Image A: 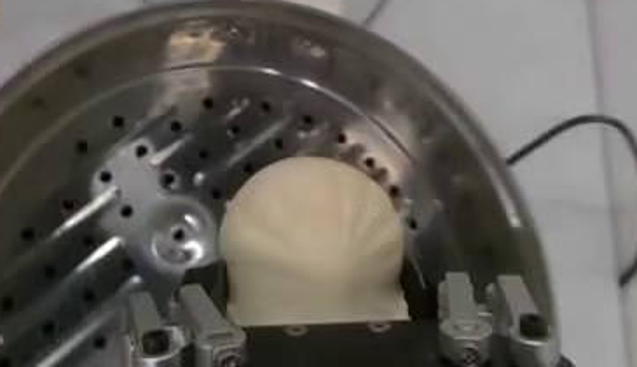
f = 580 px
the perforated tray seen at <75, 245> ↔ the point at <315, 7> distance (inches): 7.2
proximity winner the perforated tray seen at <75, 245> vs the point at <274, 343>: point at <274, 343>
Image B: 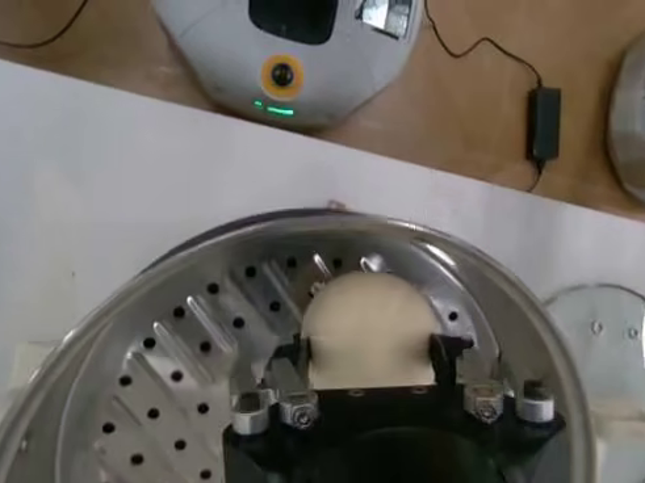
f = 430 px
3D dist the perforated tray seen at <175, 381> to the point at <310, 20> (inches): 31.4
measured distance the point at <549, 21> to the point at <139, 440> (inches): 59.7
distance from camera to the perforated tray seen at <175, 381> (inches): 10.0
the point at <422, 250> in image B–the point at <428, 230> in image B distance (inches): 2.4
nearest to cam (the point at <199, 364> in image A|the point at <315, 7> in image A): point at <199, 364> in image A
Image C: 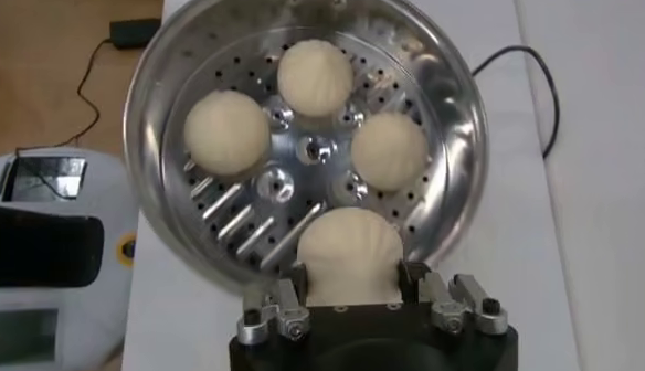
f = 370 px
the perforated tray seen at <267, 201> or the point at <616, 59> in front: perforated tray seen at <267, 201>
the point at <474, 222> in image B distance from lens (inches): 17.7
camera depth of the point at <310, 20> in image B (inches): 33.8
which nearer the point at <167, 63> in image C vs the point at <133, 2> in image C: point at <167, 63> in image C
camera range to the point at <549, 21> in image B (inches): 50.3
